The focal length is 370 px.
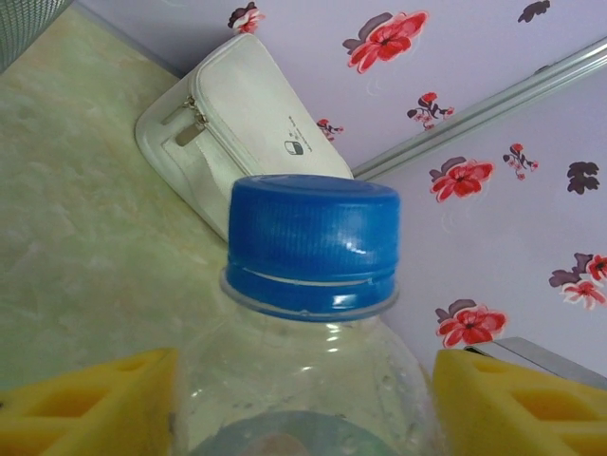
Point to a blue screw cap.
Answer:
[308, 313]

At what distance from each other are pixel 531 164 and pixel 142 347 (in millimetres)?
682

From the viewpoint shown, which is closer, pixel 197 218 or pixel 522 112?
pixel 197 218

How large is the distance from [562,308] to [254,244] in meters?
0.68

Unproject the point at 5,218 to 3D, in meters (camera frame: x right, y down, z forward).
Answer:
(-0.192, -0.006, 0.237)

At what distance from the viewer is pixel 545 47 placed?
0.60 meters

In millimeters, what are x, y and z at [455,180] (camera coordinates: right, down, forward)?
(298, -93, 728)

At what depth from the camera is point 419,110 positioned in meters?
0.68

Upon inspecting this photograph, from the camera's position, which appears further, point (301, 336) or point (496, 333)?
point (496, 333)

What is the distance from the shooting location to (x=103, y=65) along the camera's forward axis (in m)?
0.36

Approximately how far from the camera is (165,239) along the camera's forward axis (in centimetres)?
34.0

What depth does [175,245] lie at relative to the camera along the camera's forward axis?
348mm

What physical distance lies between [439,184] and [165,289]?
23.37 inches

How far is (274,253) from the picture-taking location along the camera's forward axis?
7.5 centimetres

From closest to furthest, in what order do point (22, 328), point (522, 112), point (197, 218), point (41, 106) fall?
point (22, 328), point (41, 106), point (197, 218), point (522, 112)

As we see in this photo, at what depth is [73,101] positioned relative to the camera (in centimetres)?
31.5

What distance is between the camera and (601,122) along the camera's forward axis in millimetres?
615

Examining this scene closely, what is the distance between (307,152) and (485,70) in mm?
388
